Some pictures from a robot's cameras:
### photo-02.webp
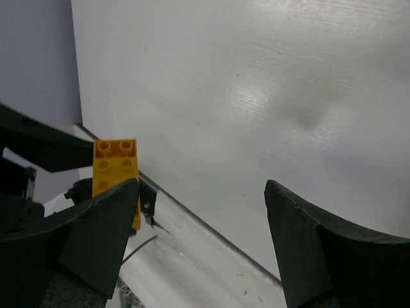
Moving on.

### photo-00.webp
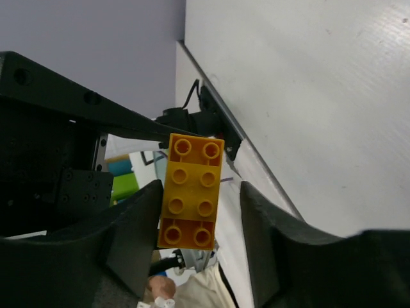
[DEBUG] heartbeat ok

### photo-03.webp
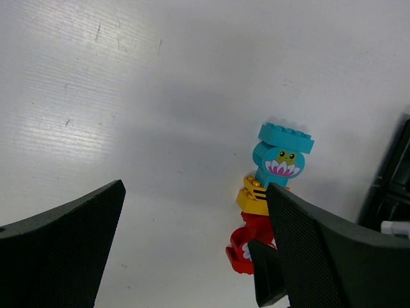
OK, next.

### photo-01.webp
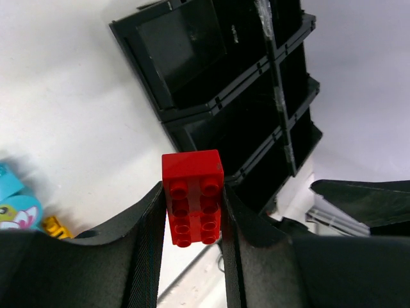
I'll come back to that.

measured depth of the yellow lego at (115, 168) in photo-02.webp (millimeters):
183
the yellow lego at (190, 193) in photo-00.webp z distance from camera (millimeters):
139
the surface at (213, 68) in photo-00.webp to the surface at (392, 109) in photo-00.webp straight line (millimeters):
404
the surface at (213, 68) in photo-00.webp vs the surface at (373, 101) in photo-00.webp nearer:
surface at (373, 101) in photo-00.webp
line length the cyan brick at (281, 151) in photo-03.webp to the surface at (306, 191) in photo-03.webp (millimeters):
110
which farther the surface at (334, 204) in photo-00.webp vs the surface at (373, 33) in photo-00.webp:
surface at (334, 204) in photo-00.webp
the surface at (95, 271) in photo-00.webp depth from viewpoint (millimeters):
61
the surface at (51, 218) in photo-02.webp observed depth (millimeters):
87
